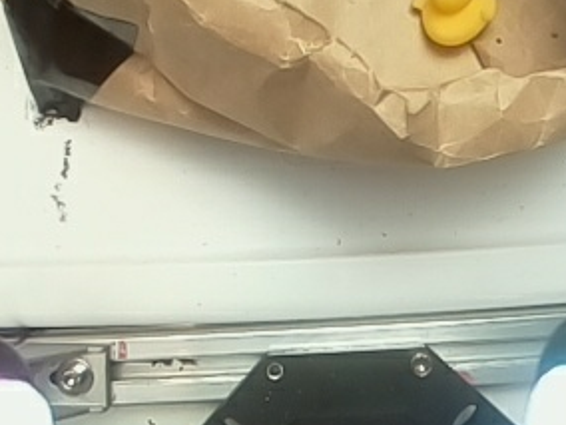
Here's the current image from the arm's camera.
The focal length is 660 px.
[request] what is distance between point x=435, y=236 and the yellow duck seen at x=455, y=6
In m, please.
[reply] 0.101
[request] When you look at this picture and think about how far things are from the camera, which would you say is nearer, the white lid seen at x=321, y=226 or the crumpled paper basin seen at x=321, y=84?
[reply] crumpled paper basin
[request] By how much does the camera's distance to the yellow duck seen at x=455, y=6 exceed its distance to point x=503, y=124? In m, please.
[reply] 0.085
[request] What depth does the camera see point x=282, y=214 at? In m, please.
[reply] 0.299
